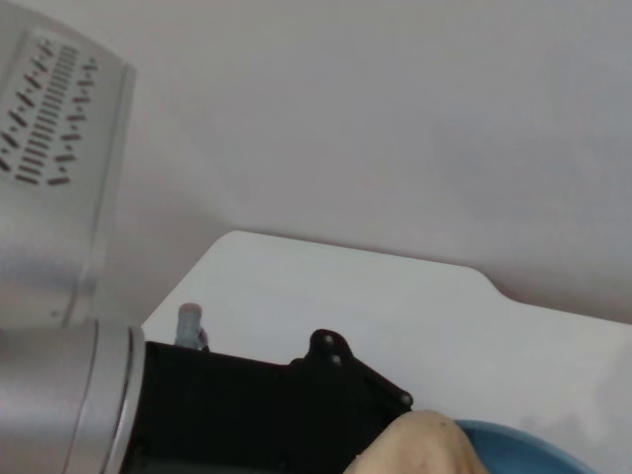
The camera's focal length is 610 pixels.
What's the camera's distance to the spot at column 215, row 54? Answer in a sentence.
It's 17.9 in away.
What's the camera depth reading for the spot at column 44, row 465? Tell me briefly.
6.6 in, roughly.
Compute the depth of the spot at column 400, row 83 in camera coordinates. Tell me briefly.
About 14.8 in.
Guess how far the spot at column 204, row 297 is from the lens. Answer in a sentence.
It's about 27.5 in away.
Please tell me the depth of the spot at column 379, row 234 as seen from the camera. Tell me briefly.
Around 21.3 in.
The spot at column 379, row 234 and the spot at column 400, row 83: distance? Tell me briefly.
roughly 7.4 in
